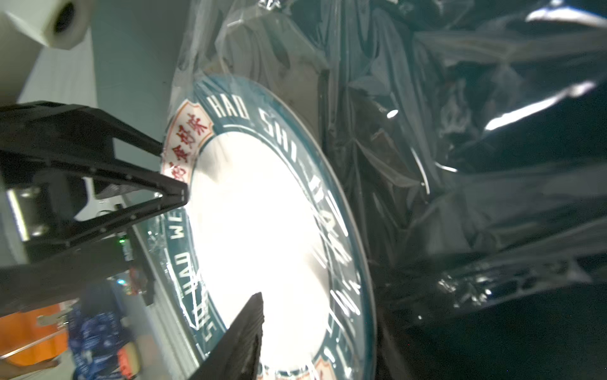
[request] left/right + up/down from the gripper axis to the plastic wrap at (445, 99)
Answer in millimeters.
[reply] Move the gripper 40 millimeters right and 81 millimeters up.
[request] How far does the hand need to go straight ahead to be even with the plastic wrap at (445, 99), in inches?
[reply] 0.4 inches forward.
